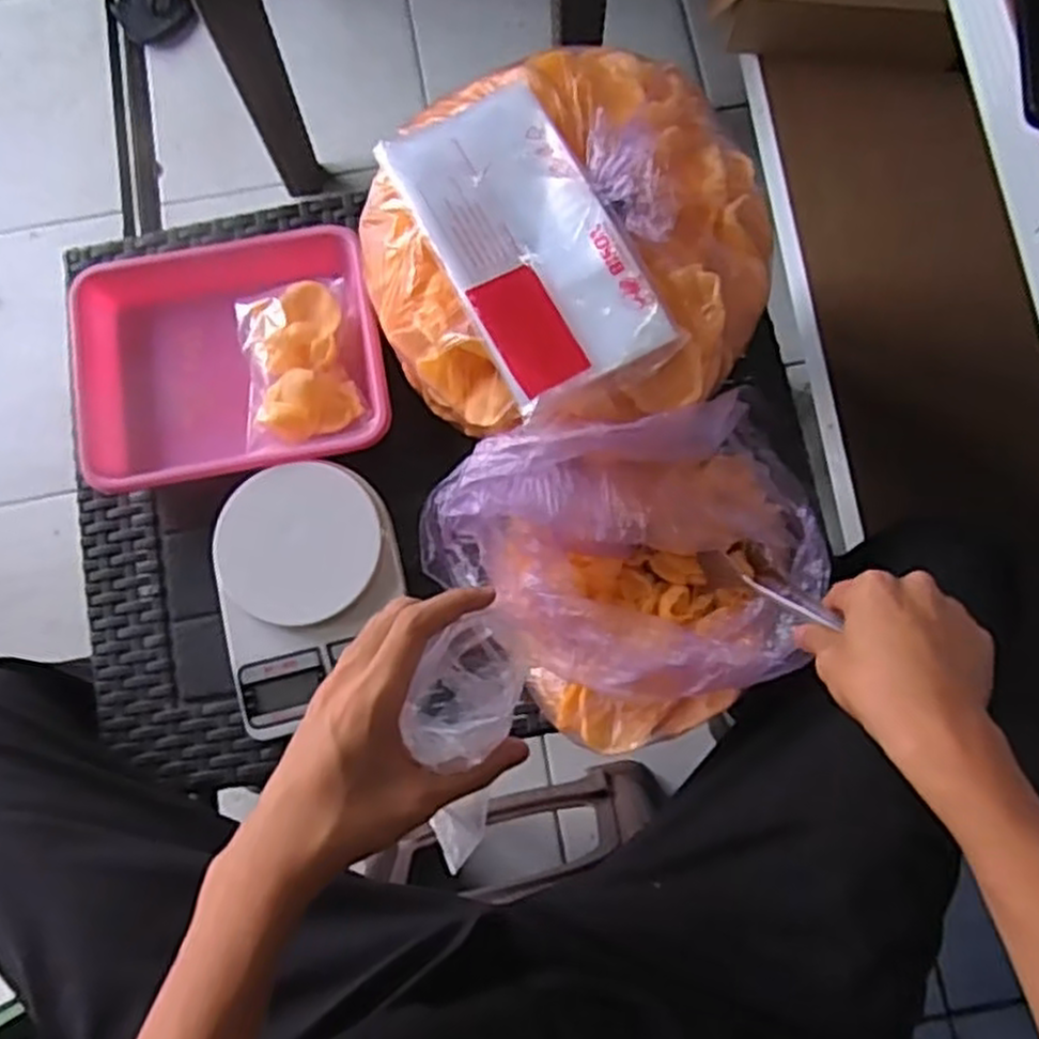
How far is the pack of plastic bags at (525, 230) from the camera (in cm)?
50.8
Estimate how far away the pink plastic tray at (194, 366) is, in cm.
62.0
